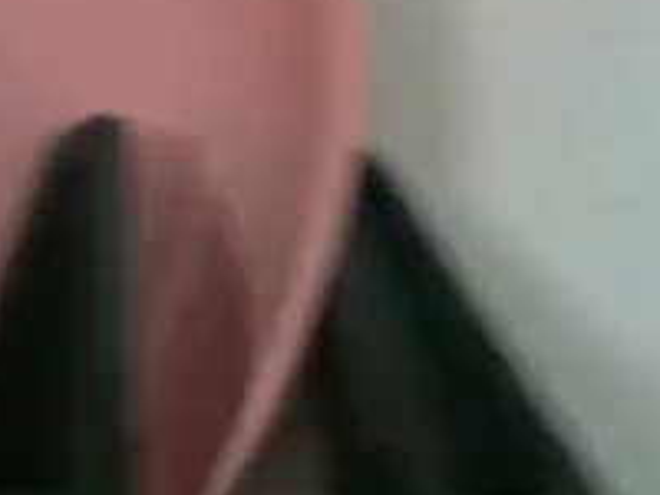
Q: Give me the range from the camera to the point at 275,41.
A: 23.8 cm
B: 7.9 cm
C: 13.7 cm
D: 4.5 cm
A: C: 13.7 cm
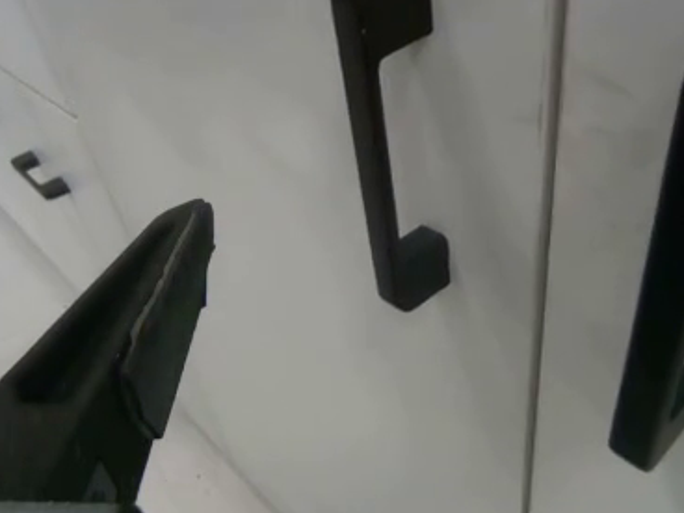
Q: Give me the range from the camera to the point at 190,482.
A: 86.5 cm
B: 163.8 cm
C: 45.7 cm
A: A: 86.5 cm
